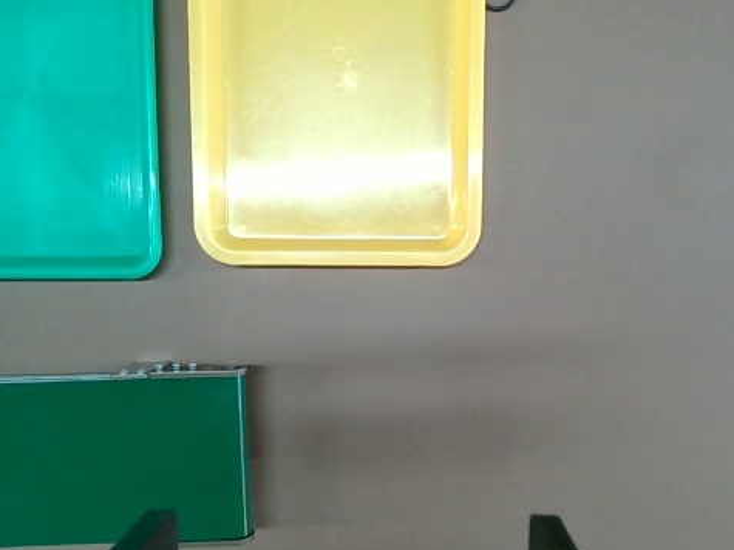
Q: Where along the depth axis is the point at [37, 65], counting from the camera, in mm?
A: The camera is 576mm from the point at [37, 65].
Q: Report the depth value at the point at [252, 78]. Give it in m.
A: Around 0.576m.
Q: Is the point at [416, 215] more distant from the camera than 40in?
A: Nope.
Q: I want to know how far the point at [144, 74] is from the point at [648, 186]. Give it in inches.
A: Around 19.3in, point to point.
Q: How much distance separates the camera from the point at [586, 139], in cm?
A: Roughly 58.0cm from the viewpoint.
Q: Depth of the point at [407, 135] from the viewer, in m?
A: I'd estimate 0.579m.
